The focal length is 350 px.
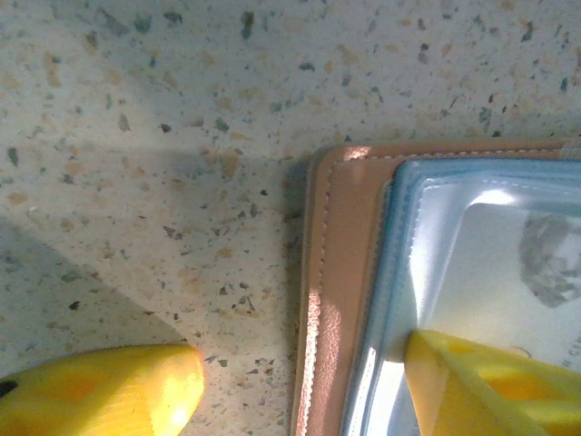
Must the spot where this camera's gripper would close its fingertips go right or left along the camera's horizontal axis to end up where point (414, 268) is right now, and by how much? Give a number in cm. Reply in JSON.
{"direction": "right", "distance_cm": 2.7}

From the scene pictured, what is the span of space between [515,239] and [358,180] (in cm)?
4.9

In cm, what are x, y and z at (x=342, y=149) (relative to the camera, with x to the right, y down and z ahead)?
(1.0, -1.3, 6.9)

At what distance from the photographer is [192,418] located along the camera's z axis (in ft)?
0.309

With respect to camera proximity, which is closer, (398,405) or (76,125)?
(76,125)

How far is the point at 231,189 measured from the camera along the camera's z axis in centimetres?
7.1

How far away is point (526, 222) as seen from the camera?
0.086m

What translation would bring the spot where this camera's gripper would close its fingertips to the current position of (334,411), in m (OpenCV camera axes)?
(0.011, 0.020, 0.006)

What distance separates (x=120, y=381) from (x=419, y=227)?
0.217 feet

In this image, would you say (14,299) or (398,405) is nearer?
(14,299)

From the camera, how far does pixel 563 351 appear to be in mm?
113

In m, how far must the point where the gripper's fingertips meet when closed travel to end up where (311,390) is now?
0.013

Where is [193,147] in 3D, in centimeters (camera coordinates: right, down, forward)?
(-1.8, -1.3, 6.6)

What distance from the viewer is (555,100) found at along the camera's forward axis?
81 millimetres

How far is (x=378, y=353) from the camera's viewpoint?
8.9 cm

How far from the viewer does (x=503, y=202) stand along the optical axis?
8.1 centimetres

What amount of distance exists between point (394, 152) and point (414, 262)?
2.6 cm

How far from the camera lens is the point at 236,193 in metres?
0.072

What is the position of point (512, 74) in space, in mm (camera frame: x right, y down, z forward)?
(48, -31, 75)

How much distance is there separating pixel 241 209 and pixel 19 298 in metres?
0.048

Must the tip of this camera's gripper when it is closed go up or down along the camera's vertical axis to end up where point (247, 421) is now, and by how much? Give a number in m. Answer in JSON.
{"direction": "down", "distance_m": 0.023}

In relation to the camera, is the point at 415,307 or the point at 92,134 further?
the point at 415,307

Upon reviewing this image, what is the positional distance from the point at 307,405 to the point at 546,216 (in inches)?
3.13

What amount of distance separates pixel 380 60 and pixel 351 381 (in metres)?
0.079

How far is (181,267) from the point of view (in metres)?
0.076
